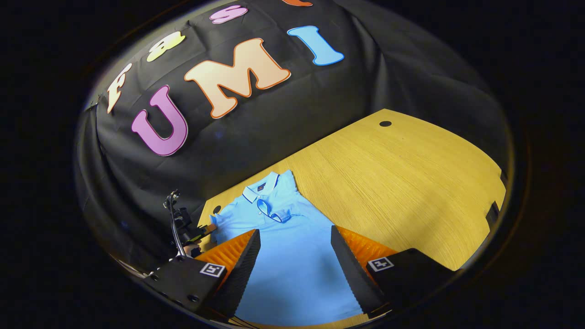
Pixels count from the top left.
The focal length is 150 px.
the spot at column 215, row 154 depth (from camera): 22.5 inches.
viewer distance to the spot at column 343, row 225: 11.6 inches.
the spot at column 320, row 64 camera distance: 18.4 inches.
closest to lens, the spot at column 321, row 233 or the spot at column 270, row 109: The spot at column 321, row 233.
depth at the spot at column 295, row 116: 22.6 inches.
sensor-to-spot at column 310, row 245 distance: 11.3 inches.
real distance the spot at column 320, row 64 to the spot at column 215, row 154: 25.0 inches.
